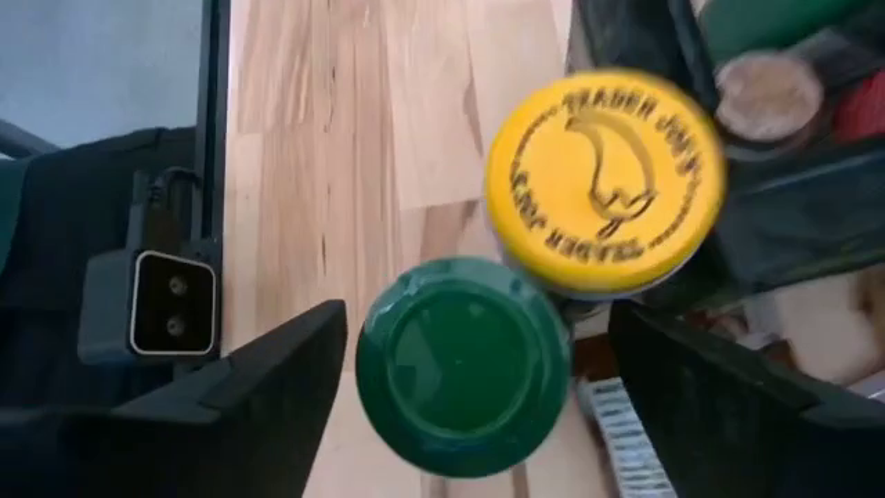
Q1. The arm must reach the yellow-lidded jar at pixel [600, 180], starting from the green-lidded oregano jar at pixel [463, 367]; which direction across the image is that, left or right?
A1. right

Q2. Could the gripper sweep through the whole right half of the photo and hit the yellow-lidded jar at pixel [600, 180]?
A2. yes

